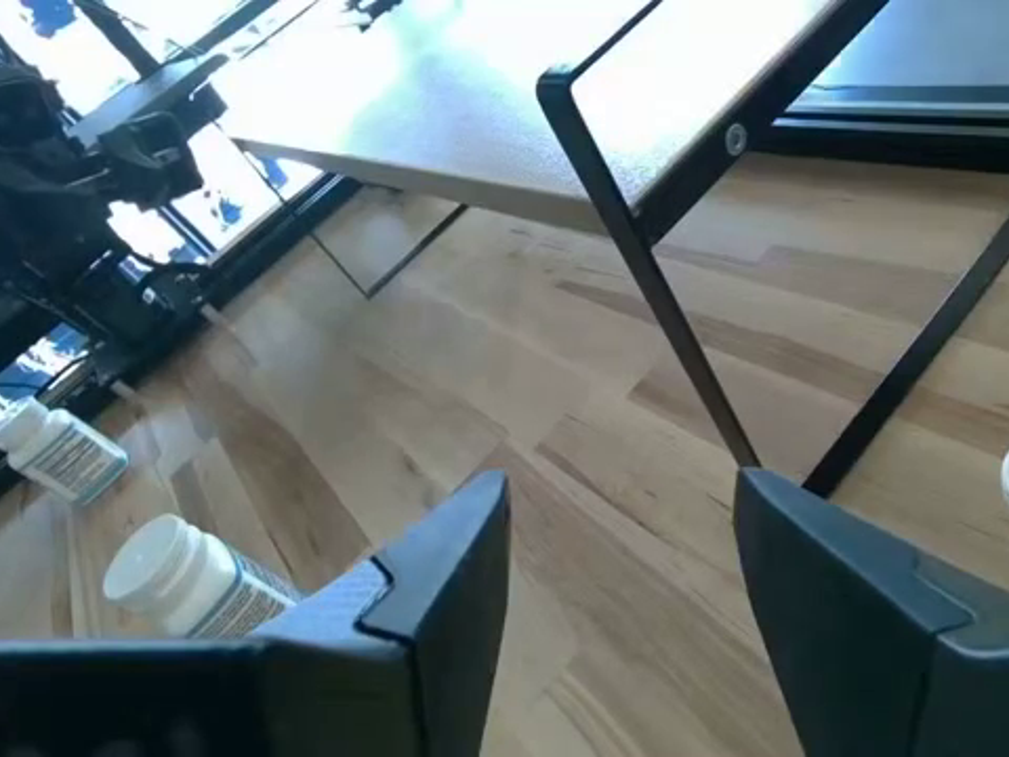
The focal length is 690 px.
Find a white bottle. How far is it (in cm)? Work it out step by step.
Position in the image: (57, 448)
Opposite edges: (3, 414), (108, 484)
Apparent size = sqrt((108 - 3)**2 + (484 - 414)**2) = 126 px
Actual size ~ 9.2 cm
Depth = focal length * actual size / apparent size = 690 * 9.2 / 126 = 50.4 cm
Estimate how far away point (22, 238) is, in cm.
46.6
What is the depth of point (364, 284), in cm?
56.8
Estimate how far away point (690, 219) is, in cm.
41.2
